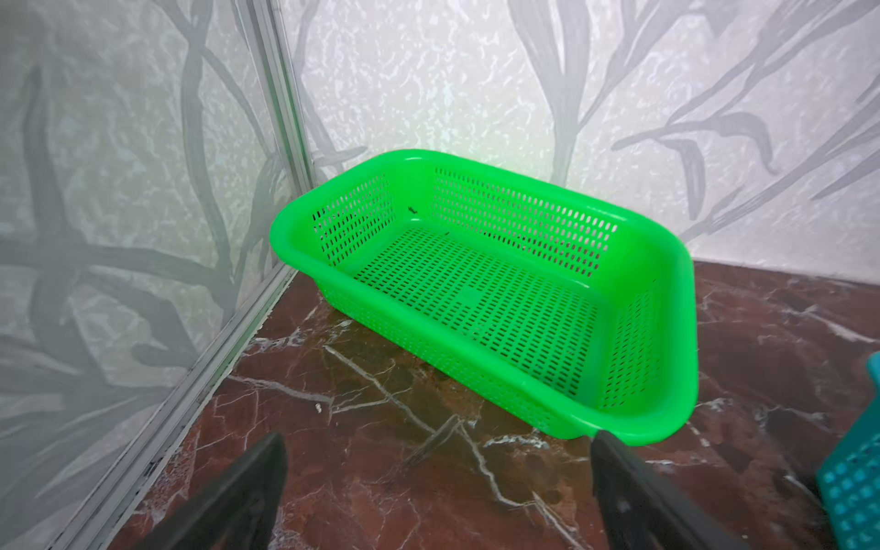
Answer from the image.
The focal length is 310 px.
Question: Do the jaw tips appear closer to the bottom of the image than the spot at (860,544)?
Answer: no

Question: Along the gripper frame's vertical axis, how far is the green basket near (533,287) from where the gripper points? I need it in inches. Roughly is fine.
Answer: 4 inches down

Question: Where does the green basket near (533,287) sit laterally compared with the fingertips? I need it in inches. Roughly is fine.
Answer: 5 inches right

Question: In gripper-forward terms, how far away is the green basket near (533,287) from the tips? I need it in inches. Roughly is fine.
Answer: approx. 11 inches

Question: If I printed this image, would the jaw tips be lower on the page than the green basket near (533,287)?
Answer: yes

